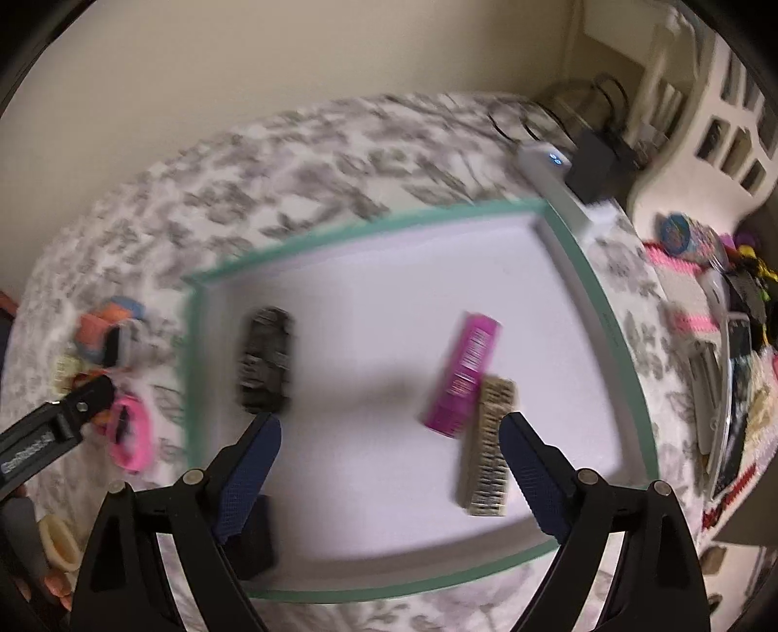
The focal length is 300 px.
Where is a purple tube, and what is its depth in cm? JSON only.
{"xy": [455, 404], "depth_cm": 16.6}
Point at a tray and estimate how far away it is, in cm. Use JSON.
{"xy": [368, 518], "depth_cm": 15.5}
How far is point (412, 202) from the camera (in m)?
0.245
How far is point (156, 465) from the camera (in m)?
0.172
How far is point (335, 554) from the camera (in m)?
0.146
